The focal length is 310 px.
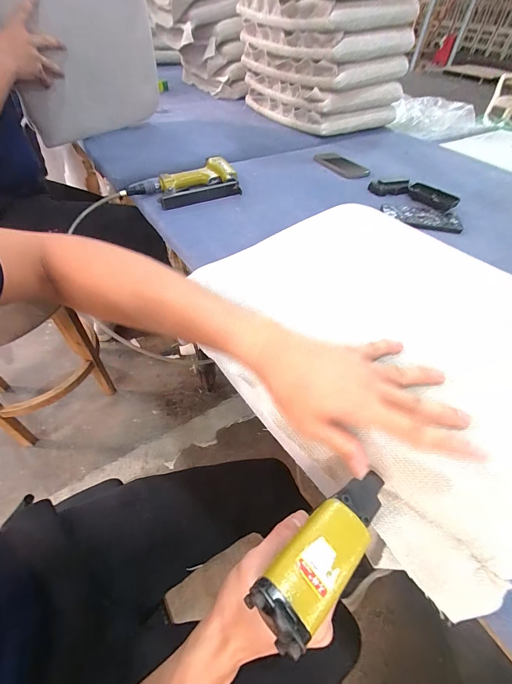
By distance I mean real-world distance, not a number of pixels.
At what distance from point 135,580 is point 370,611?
0.76 metres

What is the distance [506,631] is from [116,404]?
1199mm

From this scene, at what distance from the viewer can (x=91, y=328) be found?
116.6 cm

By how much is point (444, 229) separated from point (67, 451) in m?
1.29

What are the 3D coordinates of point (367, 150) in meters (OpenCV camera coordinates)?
(0.355, -0.606, 0.974)

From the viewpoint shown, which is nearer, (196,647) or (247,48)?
(196,647)

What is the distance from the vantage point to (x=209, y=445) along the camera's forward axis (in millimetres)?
1097

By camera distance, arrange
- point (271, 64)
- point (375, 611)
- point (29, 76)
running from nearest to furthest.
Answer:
1. point (29, 76)
2. point (375, 611)
3. point (271, 64)

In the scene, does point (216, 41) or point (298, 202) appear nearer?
point (298, 202)

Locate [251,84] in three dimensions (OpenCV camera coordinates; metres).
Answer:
(-0.015, -0.906, 1.083)

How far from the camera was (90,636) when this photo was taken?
0.37 metres

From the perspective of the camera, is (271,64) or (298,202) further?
(271,64)

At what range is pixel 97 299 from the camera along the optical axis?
0.31 m

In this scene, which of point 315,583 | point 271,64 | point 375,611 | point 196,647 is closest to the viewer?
point 315,583

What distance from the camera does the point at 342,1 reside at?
31.49 inches

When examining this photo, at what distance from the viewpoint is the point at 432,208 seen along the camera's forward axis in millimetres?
691

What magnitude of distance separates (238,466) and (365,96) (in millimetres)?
1122

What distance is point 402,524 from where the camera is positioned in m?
0.27

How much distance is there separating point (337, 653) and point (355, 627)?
0.04m

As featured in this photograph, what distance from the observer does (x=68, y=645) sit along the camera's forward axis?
0.36m

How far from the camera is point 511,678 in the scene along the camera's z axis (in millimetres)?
736

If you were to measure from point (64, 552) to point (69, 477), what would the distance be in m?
0.74

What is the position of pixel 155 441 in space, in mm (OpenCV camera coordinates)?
(-359, 353, 1093)
